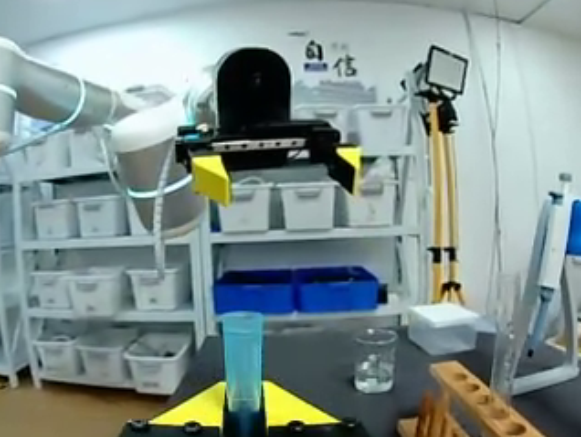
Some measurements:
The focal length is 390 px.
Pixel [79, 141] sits 1.95 metres from the camera.
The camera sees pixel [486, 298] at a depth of 2.51 metres.
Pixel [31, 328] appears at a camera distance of 2.00 metres.
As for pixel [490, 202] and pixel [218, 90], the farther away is pixel [490, 202].
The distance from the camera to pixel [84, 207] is 1.99 metres.
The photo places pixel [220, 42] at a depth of 2.53 metres.
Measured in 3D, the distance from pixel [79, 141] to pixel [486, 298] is 2.88 metres.
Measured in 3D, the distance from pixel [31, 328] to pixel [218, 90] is 2.45 metres.
